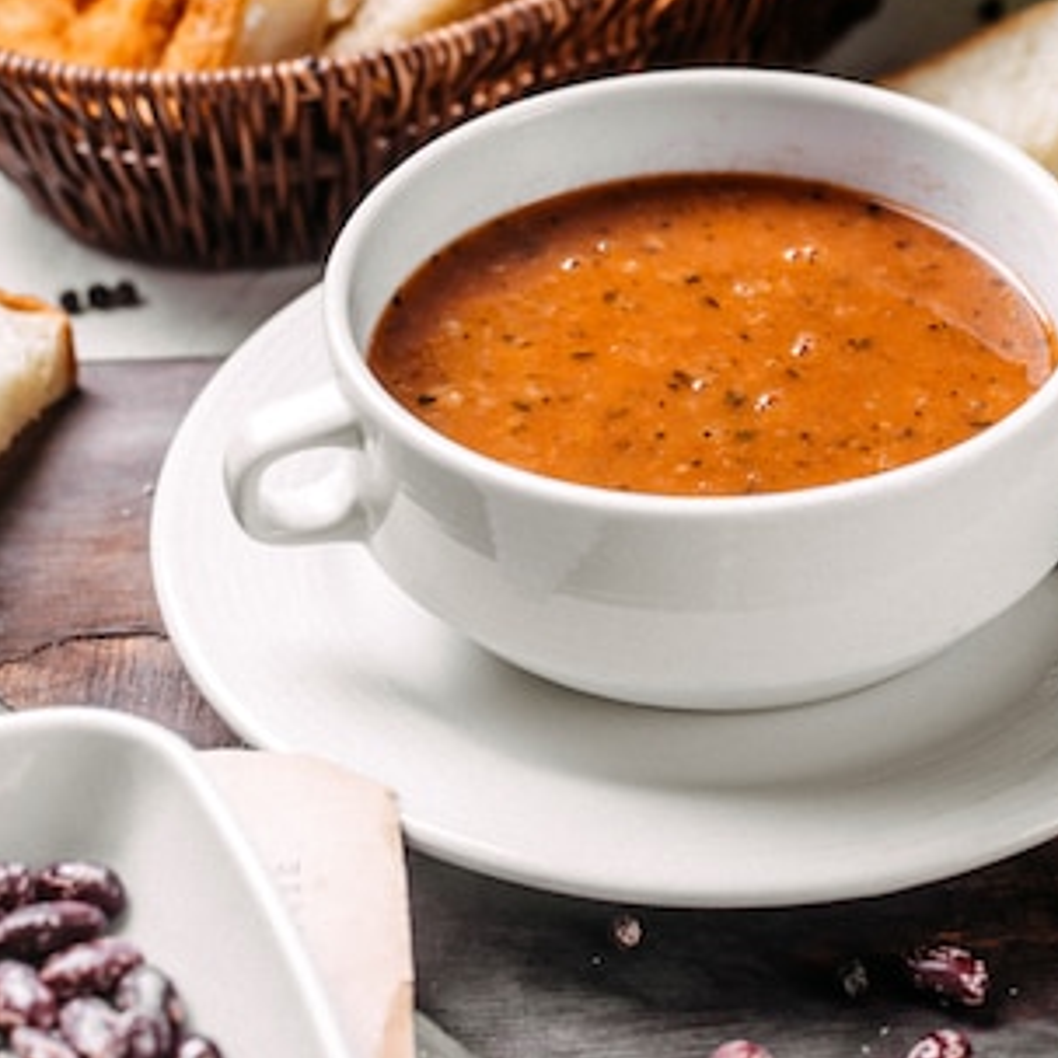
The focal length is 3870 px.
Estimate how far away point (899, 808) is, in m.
0.560
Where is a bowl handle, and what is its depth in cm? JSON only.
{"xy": [302, 487], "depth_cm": 60.5}
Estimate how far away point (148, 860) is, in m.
0.526
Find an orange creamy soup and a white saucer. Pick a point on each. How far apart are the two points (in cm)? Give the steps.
Orange creamy soup: at (714, 336), depth ≈ 59.5 cm
White saucer: at (780, 766), depth ≈ 56.8 cm
Gap in the image plane ≈ 6.4 cm
Depth gap = 59.5 - 56.8 = 2.7 cm
Distance = √(gap in the image plane² + depth gap²) = √(6.4² + 2.7²) = 6.9 cm
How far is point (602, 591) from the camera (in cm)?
55.3
